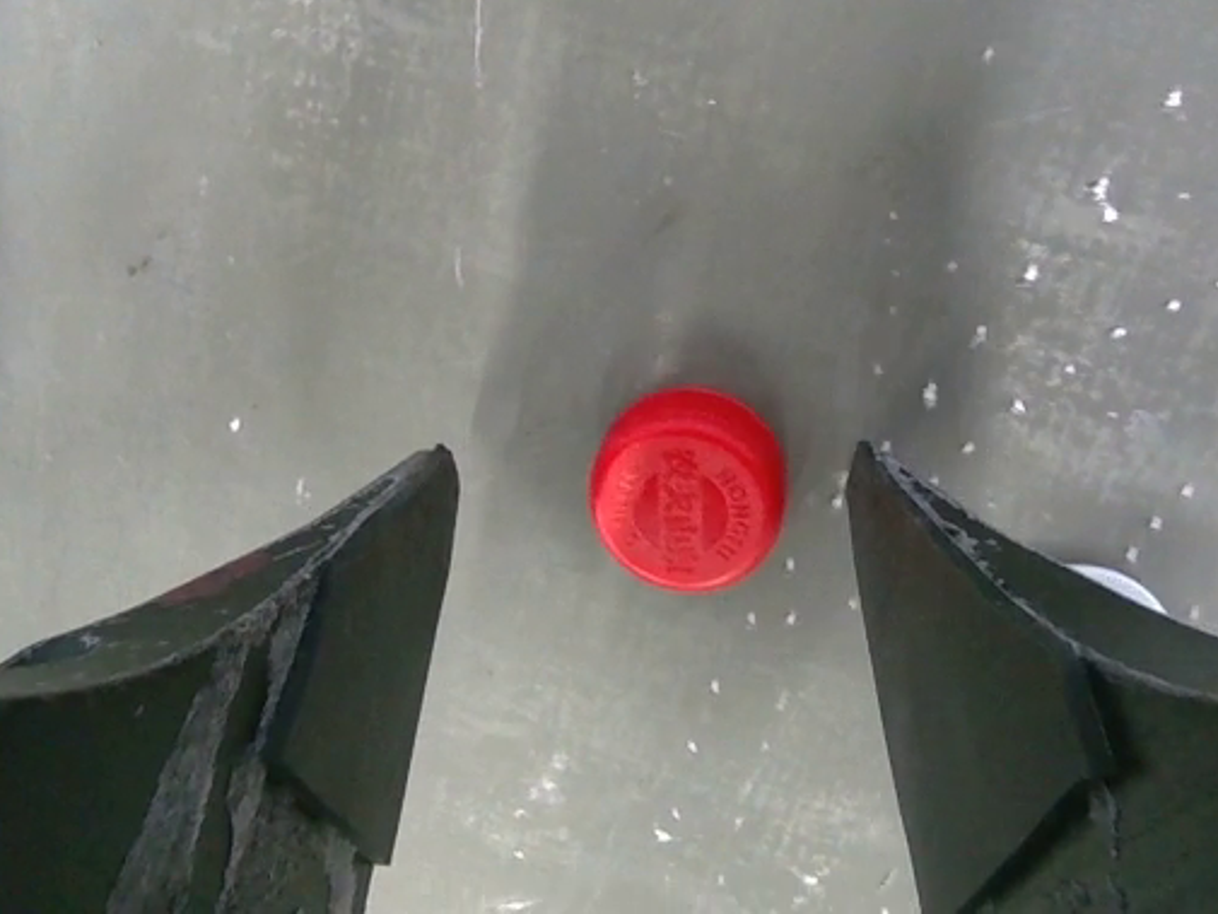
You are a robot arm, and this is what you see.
How broad is the red cap at 691,461 in cm? Leave out the unit.
3.1

Looking at this photo, what's the depth of the red cap at 691,461 in cm? Leave out the unit.
14.6

